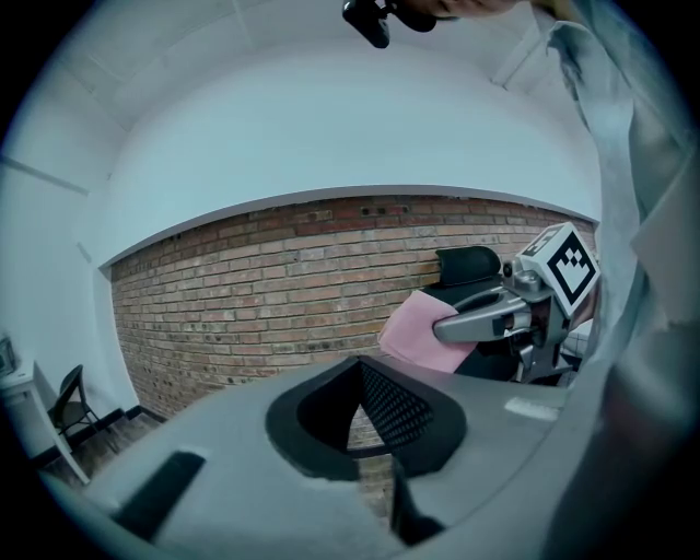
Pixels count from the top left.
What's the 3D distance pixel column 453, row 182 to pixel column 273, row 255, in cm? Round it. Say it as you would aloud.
Eighty-eight centimetres

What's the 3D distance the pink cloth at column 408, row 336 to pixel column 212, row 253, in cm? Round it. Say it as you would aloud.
Ninety-six centimetres

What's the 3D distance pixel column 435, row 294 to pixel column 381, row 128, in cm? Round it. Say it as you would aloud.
Seventy-eight centimetres

